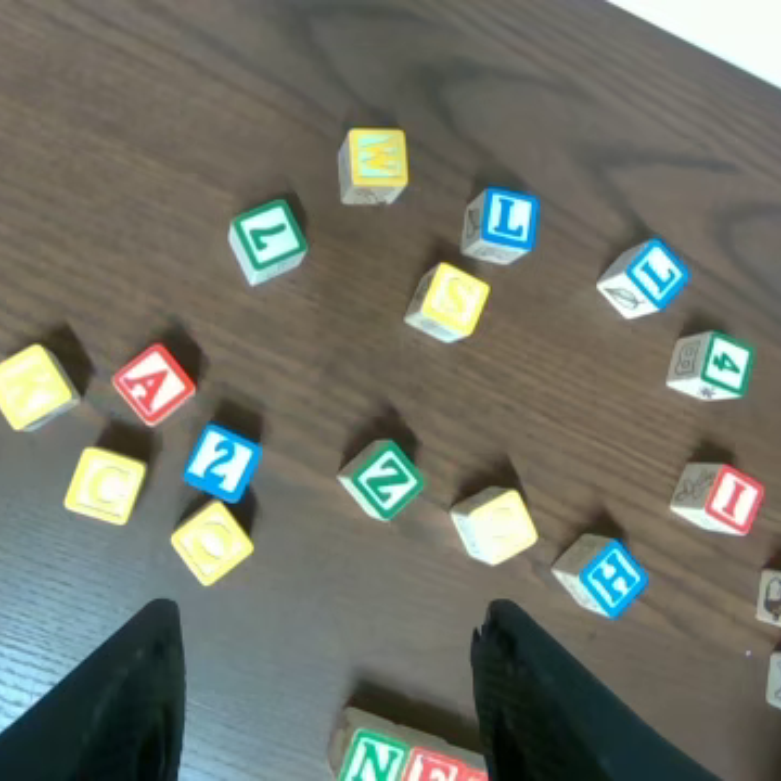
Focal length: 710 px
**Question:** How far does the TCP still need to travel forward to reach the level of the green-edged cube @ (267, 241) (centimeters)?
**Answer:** 28 centimeters.

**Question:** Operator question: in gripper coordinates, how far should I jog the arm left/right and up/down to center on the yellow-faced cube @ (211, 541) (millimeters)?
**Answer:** Left by 53 millimeters and down by 140 millimeters.

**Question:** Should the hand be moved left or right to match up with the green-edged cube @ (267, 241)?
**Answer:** Left.

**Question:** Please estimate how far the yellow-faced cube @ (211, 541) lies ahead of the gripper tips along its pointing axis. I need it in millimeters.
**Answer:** 199 millimeters.

